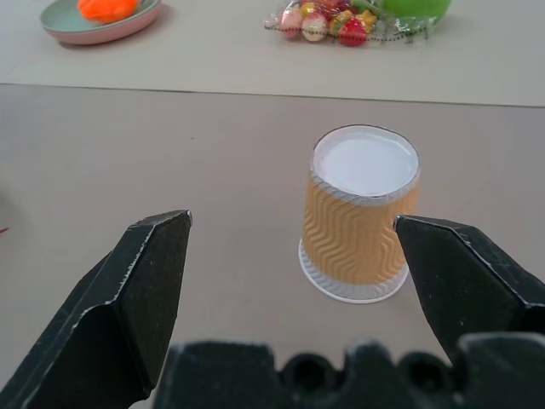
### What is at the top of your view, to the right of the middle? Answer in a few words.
Colourful items in clear plastic packaging

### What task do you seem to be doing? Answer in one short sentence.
I seem to be reaching for the upside-down paper cup to grasp it.

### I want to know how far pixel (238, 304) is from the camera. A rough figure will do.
206 millimetres

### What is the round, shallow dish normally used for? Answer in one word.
Serving

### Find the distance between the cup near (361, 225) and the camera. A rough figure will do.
162 millimetres

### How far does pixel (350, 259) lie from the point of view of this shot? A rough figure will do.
179 millimetres

